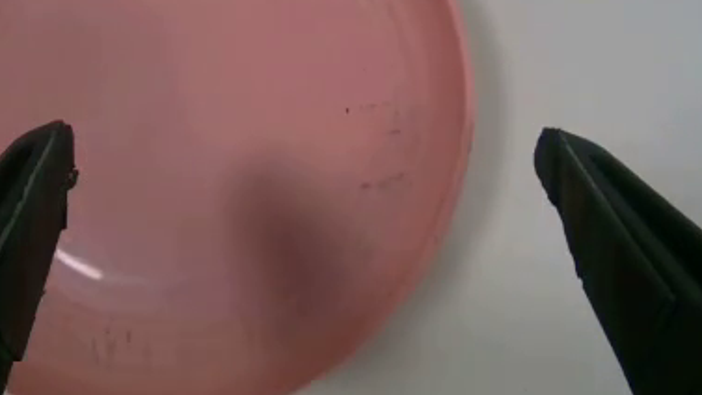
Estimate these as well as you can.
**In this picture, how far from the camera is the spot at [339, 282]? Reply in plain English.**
Along the camera's viewing axis, the spot at [339, 282] is 18.7 centimeters out.

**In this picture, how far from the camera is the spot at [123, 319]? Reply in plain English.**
Along the camera's viewing axis, the spot at [123, 319] is 18.4 centimeters out.

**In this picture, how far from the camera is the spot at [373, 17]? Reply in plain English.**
Along the camera's viewing axis, the spot at [373, 17] is 21.1 centimeters out.

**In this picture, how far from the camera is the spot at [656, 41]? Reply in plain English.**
Along the camera's viewing axis, the spot at [656, 41] is 22.0 centimeters out.

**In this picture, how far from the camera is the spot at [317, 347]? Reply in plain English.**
Along the camera's viewing axis, the spot at [317, 347] is 18.0 centimeters out.

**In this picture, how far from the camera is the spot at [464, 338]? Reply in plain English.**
Along the camera's viewing axis, the spot at [464, 338] is 19.2 centimeters out.

